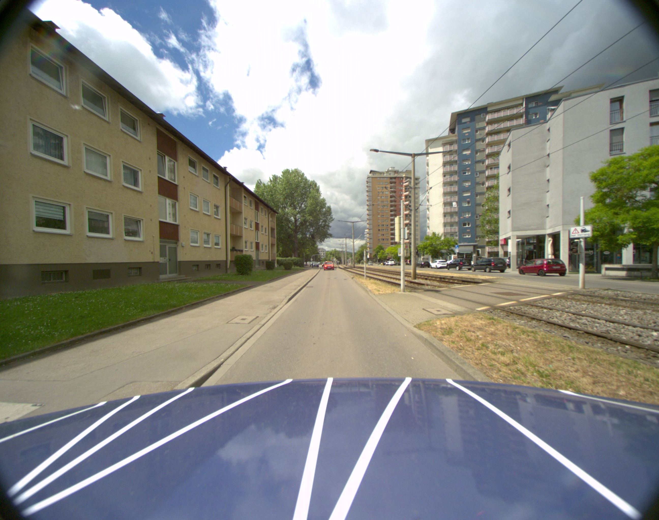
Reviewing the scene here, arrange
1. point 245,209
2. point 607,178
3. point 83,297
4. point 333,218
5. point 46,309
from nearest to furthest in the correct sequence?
1. point 46,309
2. point 83,297
3. point 607,178
4. point 245,209
5. point 333,218

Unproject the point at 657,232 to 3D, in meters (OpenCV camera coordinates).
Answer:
(17.01, -1.54, 12.04)

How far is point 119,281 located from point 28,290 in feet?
11.0

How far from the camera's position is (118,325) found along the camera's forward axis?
17.5 ft

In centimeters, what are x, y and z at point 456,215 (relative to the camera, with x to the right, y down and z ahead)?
(3389, -1270, 6229)

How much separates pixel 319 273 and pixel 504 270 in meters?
20.4

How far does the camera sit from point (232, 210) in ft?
83.4

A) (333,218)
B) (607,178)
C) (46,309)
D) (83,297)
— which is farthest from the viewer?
(333,218)

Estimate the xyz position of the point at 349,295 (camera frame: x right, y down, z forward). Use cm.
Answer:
(83, 145, 1010)

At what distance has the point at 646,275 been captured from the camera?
15.4 meters

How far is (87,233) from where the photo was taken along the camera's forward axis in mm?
10108

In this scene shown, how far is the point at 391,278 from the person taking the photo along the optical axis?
1942cm

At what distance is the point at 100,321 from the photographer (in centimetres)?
565

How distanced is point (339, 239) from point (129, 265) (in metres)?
38.2

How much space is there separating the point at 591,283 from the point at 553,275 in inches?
265

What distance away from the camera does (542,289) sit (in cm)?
1070

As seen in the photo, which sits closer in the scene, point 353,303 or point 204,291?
point 353,303

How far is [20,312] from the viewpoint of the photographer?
6.04m

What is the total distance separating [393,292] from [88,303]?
10.8 m

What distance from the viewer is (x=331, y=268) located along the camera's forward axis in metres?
38.3

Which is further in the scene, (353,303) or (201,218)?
(201,218)

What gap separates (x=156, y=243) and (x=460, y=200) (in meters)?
67.2

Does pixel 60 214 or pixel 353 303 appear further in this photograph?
pixel 60 214
